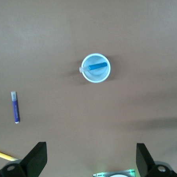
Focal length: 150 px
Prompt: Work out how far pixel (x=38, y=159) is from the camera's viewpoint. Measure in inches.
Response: 5.3

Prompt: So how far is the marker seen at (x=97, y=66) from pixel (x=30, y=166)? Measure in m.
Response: 0.423

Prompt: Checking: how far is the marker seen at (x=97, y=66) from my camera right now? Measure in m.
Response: 0.514

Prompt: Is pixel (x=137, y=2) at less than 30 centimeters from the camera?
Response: no

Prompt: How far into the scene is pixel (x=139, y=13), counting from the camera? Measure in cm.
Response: 50.7

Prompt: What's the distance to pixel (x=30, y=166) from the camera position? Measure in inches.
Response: 4.7

